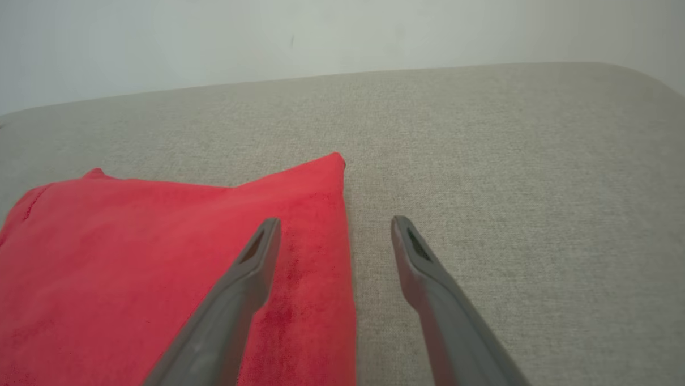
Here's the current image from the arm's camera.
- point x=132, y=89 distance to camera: 0.57 meters
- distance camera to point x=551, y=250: 0.15 meters
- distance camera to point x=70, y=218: 0.16 meters
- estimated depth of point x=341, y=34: 0.47 meters
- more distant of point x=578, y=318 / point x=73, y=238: point x=73, y=238
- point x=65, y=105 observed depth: 0.40 meters
